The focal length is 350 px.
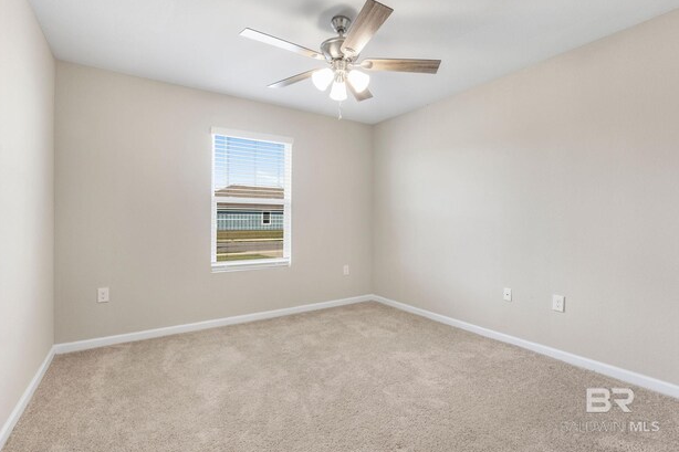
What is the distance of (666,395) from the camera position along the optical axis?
6.74 feet

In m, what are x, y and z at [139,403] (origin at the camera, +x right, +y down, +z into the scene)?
(-1.15, 1.02, 2.00)

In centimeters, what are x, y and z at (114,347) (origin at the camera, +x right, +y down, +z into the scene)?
(-185, 100, 286)

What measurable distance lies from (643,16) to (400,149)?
2324 mm

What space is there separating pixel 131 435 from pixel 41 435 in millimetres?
434

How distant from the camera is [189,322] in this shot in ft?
10.8

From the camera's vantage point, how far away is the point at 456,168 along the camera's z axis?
3.42 m

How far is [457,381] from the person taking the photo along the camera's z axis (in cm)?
226

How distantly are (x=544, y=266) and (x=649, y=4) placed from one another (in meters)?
1.77

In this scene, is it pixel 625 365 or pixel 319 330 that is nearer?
pixel 625 365

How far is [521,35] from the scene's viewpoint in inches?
91.1

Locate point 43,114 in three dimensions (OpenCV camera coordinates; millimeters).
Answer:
(-2036, -770, 2397)

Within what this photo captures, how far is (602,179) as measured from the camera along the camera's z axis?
7.77 feet

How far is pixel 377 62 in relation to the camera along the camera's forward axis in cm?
207

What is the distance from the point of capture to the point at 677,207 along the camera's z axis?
2.04 meters

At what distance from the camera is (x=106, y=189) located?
290 centimetres

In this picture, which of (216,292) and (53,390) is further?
(216,292)

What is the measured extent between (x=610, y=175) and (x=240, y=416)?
278 cm

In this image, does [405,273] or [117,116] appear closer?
[117,116]

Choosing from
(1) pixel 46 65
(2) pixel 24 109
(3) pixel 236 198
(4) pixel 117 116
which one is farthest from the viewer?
(3) pixel 236 198

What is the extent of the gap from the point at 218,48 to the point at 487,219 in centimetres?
261

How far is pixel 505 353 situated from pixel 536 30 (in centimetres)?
234

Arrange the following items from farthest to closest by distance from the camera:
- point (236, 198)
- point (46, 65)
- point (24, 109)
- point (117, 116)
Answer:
point (236, 198)
point (117, 116)
point (46, 65)
point (24, 109)
